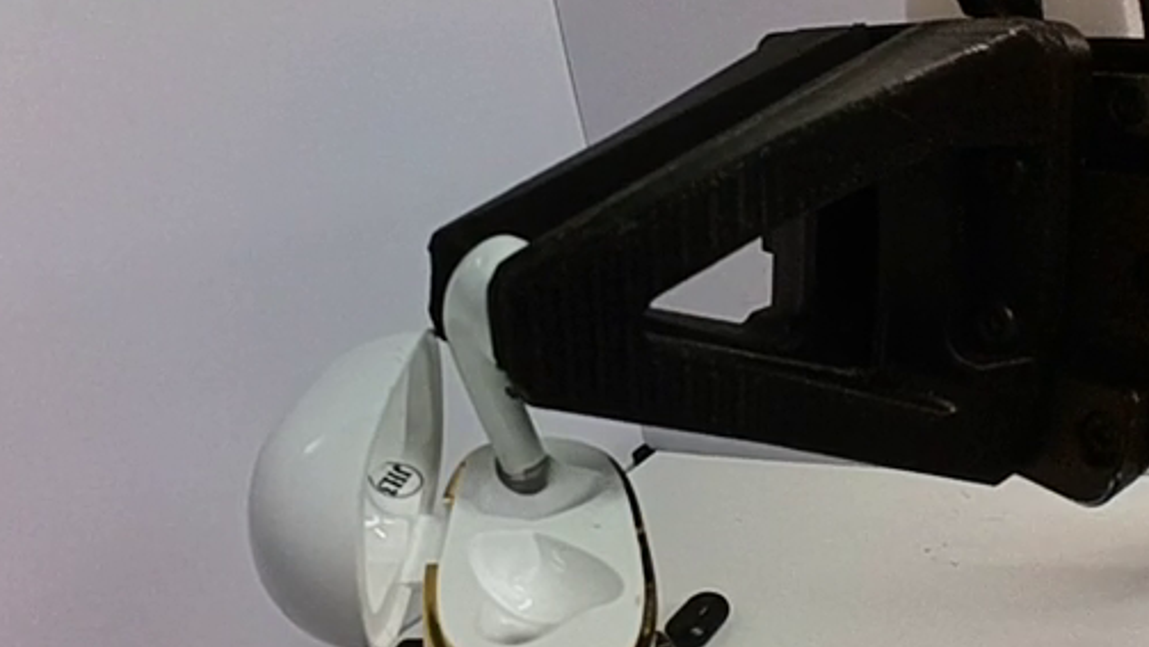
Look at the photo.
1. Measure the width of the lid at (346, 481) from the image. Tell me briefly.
Somewhere near 2.1 centimeters.
